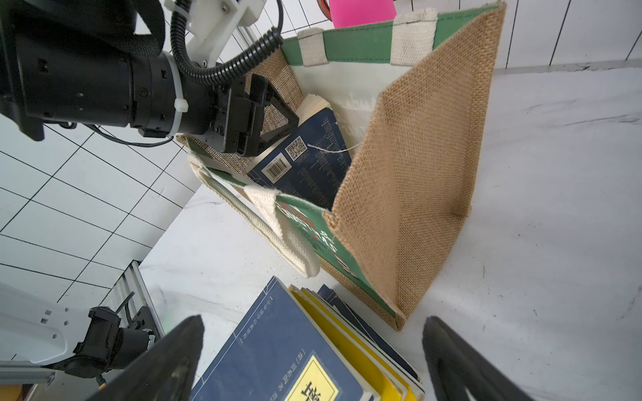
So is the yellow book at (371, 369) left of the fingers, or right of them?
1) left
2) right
2)

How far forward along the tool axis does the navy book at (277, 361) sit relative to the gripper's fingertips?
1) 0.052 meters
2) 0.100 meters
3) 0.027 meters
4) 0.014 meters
1)

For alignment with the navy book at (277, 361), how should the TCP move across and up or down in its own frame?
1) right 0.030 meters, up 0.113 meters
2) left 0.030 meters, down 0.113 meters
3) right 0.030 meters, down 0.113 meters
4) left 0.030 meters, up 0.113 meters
2)

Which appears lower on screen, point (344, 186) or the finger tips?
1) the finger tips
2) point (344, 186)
1)

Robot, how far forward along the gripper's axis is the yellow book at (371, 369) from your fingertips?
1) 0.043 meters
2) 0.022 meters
1)

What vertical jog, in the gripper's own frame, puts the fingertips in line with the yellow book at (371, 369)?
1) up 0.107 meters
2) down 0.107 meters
2)

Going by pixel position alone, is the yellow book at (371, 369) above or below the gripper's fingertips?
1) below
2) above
1)

